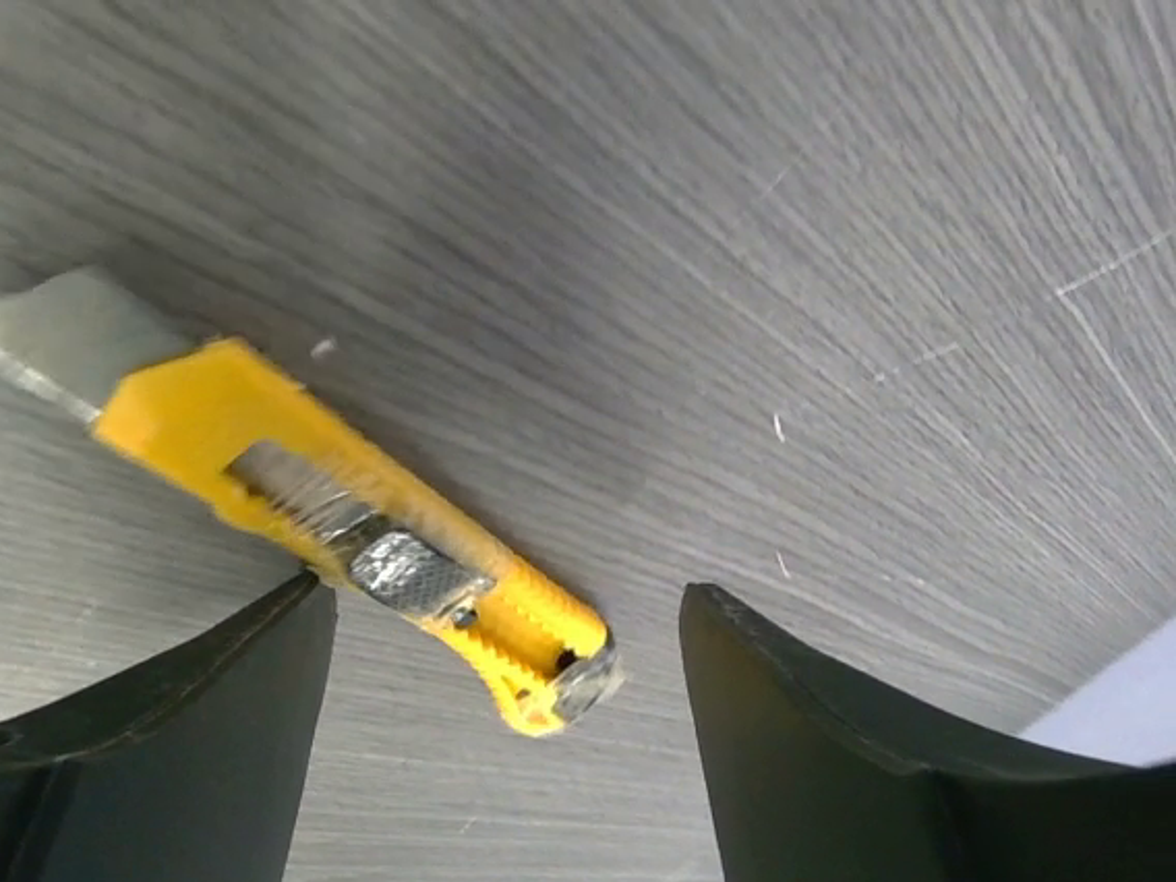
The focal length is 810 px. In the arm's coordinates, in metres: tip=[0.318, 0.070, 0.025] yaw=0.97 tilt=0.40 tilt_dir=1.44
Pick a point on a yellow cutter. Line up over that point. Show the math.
Yellow cutter: at (212, 419)
Going straight down, the gripper lands at: (490, 571)
Error right in the image ≈ -0.040 m
Error up in the image ≈ 0.046 m
Image right, in the arm's axes = (cos(yaw), sin(yaw)) = (cos(0.97), sin(0.97)) = (0.565, 0.825)
Image up, in the arm's axes = (-sin(yaw), cos(yaw)) = (-0.825, 0.565)
Move = error right * image right + error up * image up = -0.040 * (0.565, 0.825) + 0.046 * (-0.825, 0.565) = (-0.061, -0.007) m
Goal = tip + move = (0.318, 0.070) + (-0.061, -0.007) = (0.257, 0.063) m
Distance to move = sqrt((-0.061)^2 + (-0.007)^2) = 0.061 m
Lined up before moving (within 0.02 m)? 0.061 >= 0.02, so no
